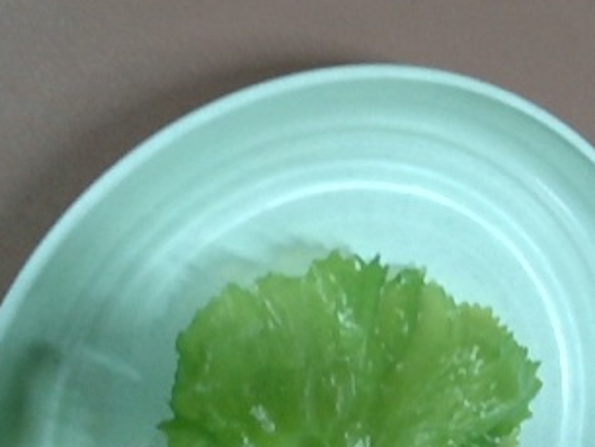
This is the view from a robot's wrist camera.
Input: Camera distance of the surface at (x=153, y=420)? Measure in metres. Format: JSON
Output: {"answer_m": 0.192}
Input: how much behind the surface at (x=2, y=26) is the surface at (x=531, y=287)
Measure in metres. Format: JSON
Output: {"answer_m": 0.033}
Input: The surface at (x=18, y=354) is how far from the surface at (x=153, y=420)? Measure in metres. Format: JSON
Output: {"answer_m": 0.039}
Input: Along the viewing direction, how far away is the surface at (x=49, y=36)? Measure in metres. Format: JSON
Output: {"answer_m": 0.186}
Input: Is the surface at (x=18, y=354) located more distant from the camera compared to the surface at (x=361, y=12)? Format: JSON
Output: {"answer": false}
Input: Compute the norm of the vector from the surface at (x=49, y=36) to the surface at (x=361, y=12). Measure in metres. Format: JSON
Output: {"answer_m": 0.079}
